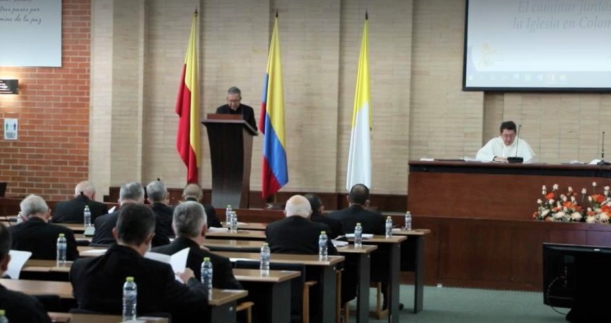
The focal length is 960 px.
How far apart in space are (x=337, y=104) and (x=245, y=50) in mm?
1685

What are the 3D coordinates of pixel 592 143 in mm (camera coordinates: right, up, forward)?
(4330, 278, 14445)

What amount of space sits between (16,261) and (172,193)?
361 inches

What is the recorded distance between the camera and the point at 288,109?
15.0m

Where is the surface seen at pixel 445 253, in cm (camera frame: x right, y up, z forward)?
(175, -115, 1200)

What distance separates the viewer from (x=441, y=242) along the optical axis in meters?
12.0

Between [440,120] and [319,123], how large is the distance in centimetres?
187

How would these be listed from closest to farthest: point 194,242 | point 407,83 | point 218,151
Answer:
point 194,242 < point 218,151 < point 407,83

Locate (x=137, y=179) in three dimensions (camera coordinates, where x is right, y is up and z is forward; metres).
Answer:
(-2.67, -0.29, 15.25)

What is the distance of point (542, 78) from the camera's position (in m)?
14.3

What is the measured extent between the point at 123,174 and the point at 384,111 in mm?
4231

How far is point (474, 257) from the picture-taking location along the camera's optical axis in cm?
1189

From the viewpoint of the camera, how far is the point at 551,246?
966cm

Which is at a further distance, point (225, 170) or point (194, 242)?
point (225, 170)

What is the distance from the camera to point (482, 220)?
467 inches

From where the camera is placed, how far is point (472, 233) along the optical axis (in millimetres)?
11930

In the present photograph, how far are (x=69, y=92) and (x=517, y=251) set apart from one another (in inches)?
300

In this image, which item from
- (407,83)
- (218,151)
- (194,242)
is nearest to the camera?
(194,242)

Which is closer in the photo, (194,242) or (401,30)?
(194,242)

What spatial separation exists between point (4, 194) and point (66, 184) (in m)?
0.99

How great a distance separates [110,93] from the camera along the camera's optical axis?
592 inches

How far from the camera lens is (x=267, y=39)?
1498cm

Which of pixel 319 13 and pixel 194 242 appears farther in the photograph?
pixel 319 13
